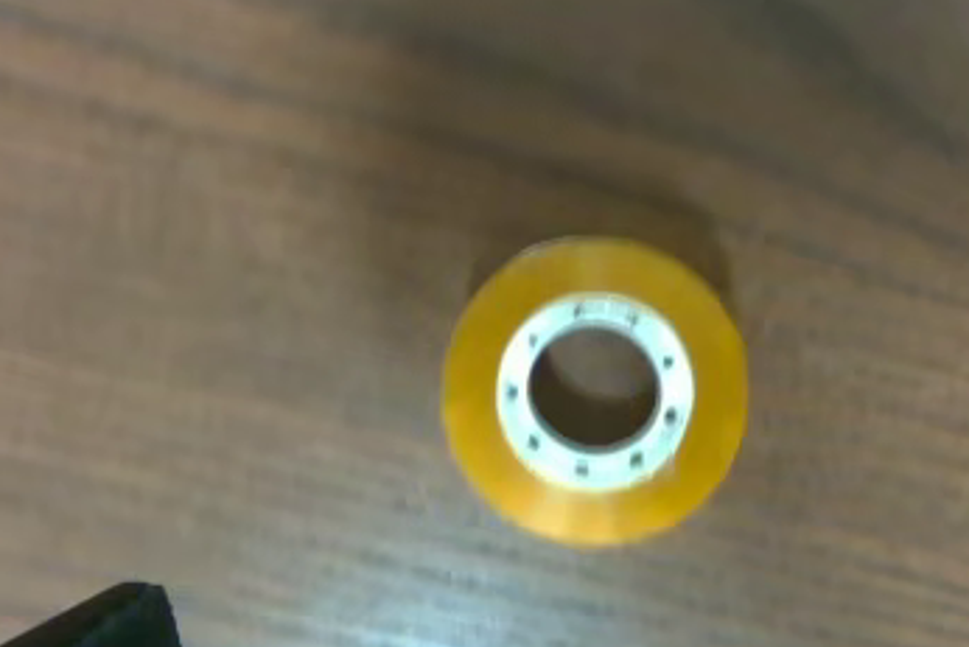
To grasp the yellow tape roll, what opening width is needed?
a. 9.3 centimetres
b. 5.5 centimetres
b
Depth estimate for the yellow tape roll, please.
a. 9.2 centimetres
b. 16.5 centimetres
b
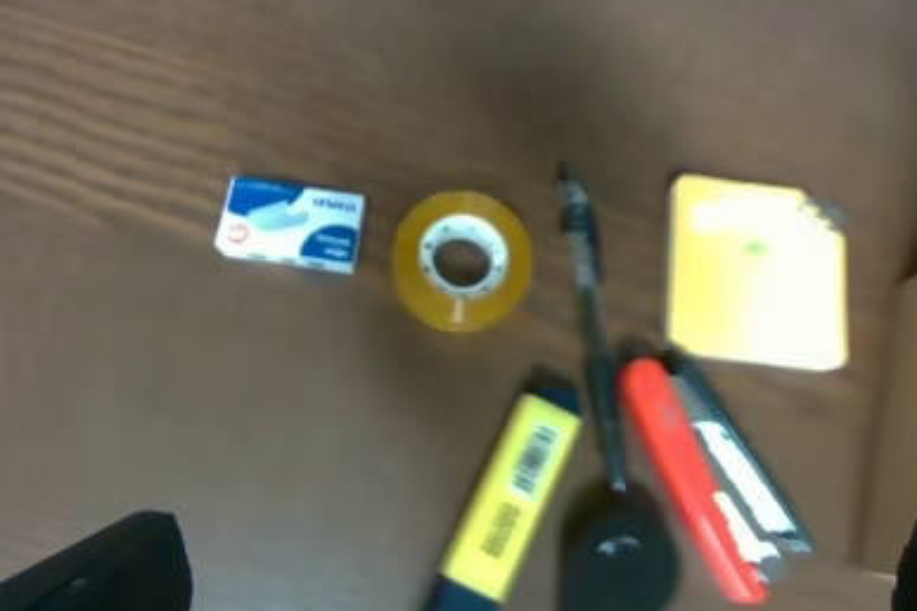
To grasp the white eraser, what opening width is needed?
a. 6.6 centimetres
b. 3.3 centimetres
b
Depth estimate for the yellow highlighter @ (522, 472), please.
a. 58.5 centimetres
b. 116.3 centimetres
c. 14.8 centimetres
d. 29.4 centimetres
d
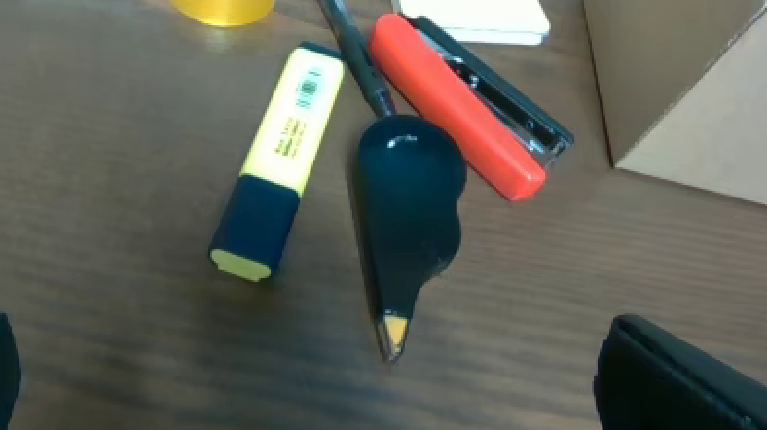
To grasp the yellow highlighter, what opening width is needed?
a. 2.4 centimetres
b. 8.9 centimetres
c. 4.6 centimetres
a
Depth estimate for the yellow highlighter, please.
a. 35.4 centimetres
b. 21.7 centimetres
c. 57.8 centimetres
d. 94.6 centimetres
b
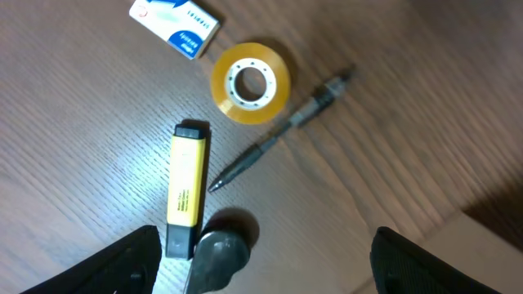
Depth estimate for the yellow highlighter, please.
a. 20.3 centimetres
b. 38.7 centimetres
a
